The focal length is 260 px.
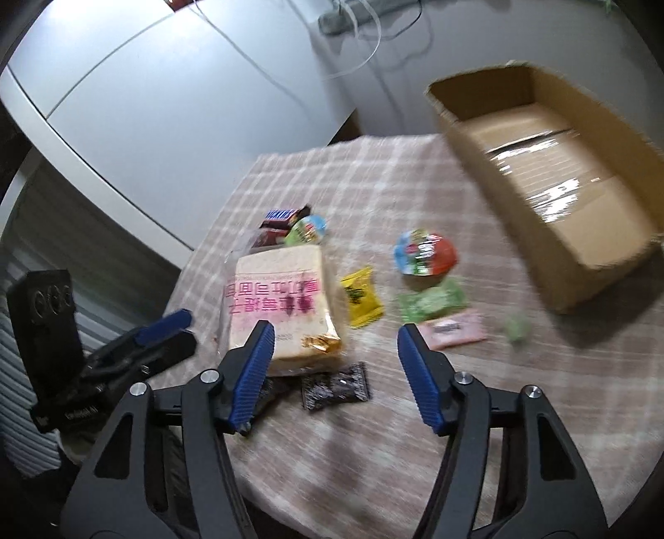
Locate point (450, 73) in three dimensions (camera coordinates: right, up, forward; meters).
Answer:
(0.280, 0.450, 0.439)

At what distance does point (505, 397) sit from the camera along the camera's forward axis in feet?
0.208

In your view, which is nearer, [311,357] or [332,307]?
[311,357]

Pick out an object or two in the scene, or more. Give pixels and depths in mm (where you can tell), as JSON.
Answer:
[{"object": "empty cardboard box", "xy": [581, 249]}, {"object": "bread", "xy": [276, 299], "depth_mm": 175}]

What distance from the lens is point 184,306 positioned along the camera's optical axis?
1.045 feet

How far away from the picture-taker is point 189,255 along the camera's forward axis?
0.394 meters

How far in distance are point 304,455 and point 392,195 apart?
0.237 metres

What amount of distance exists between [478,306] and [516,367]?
0.164 feet

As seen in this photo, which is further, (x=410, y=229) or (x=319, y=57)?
(x=319, y=57)

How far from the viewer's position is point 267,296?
0.578ft

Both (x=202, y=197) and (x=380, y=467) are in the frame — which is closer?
(x=380, y=467)

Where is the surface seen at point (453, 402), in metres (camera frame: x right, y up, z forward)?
(0.038, -0.045, 0.065)

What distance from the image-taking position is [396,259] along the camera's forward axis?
0.603 feet

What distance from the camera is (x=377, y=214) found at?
0.236 meters

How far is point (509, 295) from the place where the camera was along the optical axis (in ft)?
0.463

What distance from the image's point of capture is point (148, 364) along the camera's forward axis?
106 millimetres

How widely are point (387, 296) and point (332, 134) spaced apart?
0.578m

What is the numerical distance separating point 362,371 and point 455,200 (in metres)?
0.159
